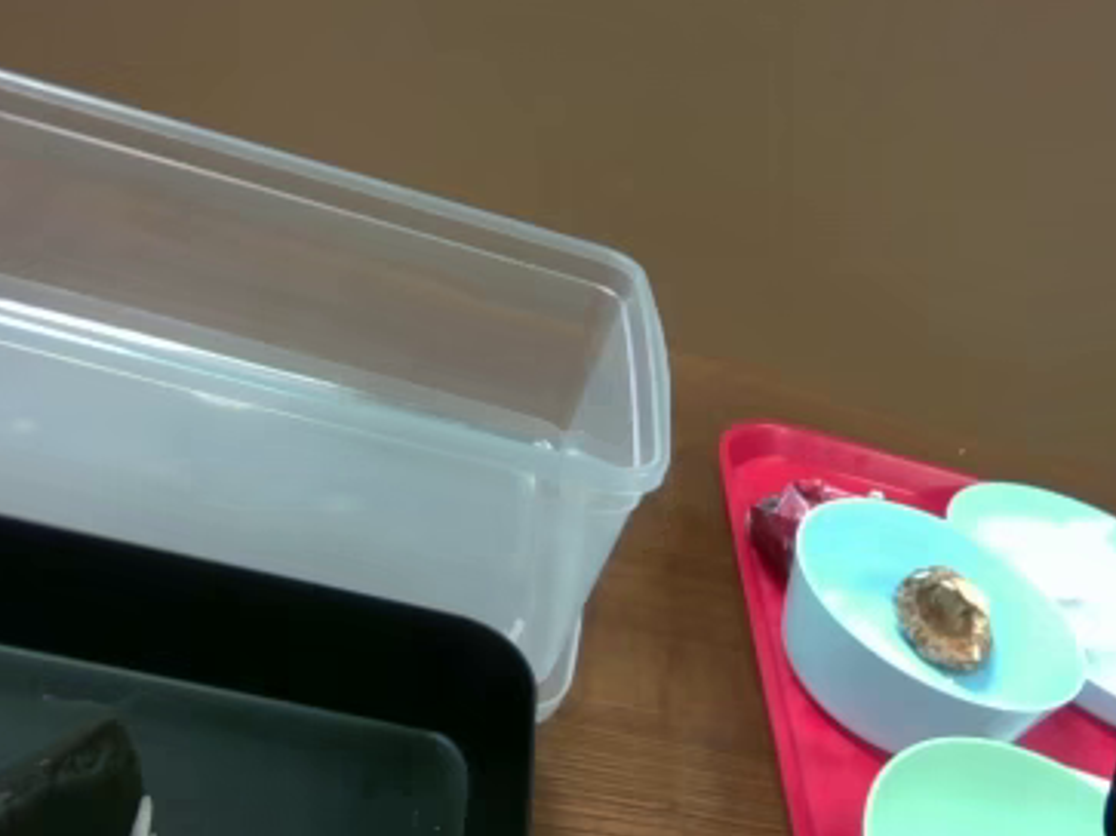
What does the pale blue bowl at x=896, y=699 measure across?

106 millimeters

